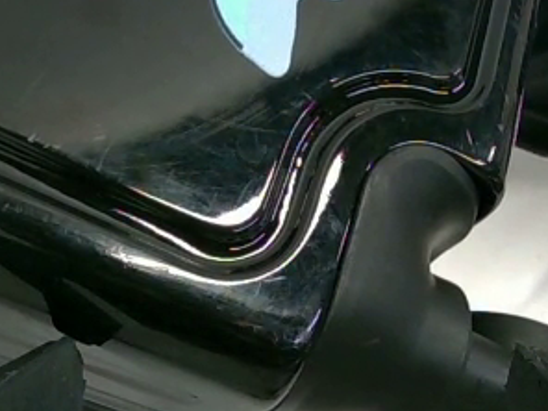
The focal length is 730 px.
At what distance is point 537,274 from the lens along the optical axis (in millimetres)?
475

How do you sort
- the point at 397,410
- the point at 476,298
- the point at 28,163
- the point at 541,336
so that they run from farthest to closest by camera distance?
1. the point at 476,298
2. the point at 541,336
3. the point at 397,410
4. the point at 28,163

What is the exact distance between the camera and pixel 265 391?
158mm

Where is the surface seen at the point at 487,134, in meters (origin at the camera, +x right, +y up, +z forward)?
(0.056, 0.019, 0.189)

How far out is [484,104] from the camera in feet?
0.628

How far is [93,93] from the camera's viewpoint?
0.153 m

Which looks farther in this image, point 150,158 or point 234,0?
point 234,0

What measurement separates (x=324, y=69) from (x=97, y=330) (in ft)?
0.261

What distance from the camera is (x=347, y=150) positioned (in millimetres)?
169

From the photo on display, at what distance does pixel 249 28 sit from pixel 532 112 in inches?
10.61

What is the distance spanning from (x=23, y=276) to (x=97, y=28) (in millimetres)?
54

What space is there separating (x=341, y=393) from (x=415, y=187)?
5.2 centimetres

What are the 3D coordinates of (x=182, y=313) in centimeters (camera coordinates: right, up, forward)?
(-1.9, -2.2, 15.0)

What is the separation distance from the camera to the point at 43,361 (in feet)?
0.428

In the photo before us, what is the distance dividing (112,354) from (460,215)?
3.62 inches

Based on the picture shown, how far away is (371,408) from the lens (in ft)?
0.555

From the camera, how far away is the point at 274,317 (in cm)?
15.3

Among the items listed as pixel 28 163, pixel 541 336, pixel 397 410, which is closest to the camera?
pixel 28 163

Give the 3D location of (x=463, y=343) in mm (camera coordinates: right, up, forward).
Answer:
(47, -34, 174)

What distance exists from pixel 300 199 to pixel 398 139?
3.2 cm

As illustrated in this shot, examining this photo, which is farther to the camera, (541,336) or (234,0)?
(541,336)

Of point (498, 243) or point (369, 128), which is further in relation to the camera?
point (498, 243)

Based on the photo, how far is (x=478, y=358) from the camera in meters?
0.177
